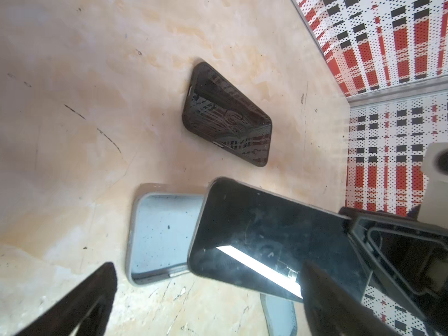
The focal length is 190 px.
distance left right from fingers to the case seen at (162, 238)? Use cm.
4.2 cm to the left

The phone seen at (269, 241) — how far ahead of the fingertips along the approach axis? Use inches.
1.5 in

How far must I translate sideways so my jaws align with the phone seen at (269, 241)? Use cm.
4.6 cm to the right

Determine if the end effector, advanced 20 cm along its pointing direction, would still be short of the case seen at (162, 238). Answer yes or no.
No

